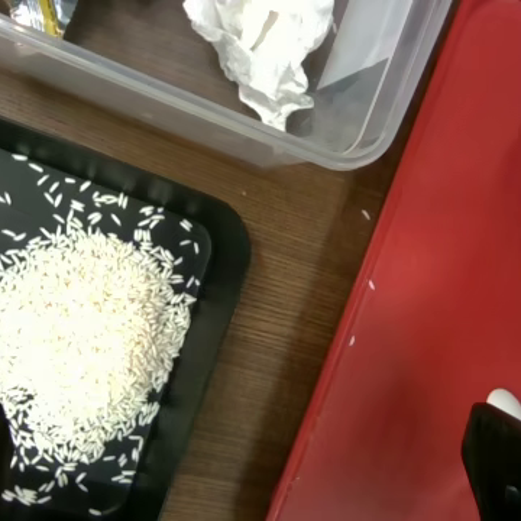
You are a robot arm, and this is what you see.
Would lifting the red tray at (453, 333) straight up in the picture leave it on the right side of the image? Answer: Yes
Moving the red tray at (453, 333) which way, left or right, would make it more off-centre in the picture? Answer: Right
